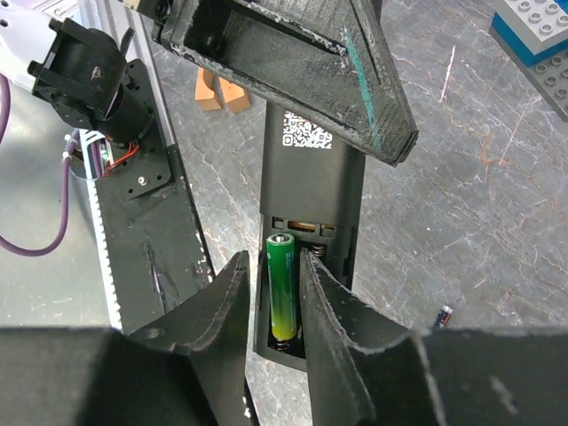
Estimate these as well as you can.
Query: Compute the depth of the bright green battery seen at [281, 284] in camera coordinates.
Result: 5.6 in.
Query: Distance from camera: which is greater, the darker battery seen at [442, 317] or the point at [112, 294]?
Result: The point at [112, 294].
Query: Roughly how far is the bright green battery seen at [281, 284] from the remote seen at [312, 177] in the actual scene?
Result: 1.6 in.
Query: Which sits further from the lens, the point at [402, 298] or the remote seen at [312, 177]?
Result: The point at [402, 298].
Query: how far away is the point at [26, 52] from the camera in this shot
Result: 13.2 in.
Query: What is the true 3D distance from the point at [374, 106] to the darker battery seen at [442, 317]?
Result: 10.9 in.
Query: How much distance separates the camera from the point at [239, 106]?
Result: 17.9 in.
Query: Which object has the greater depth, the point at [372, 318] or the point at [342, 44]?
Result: The point at [342, 44].
